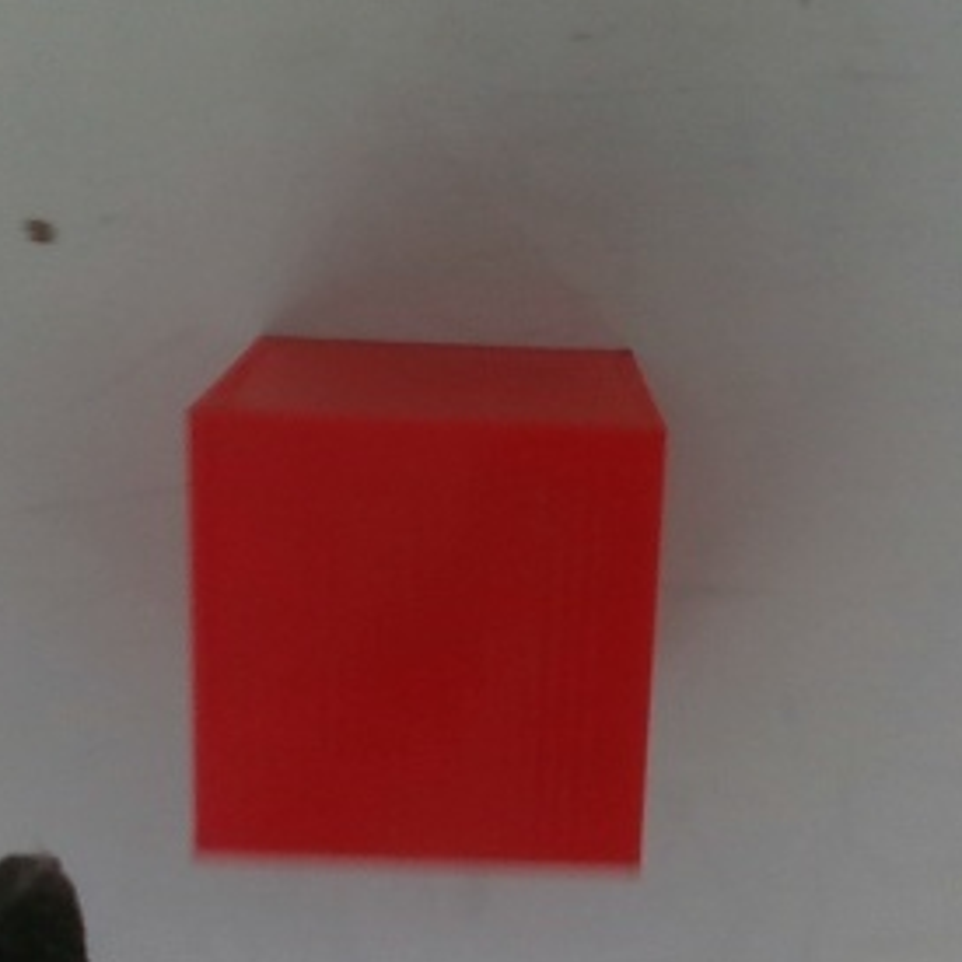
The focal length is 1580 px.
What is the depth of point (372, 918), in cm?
23.0
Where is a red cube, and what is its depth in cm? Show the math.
Pixel: (428, 481)
Opposite edges: (194, 593), (652, 608)
Span in pixels = √((652 - 194)² + (608 - 593)²) = 458 px
Physical span ≈ 4.7 cm
Distance = focal length · physical span / span in pixels = 1580 · 4.7 / 458 = 16.2 cm
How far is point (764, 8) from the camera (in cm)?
19.3
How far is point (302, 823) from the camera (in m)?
0.167
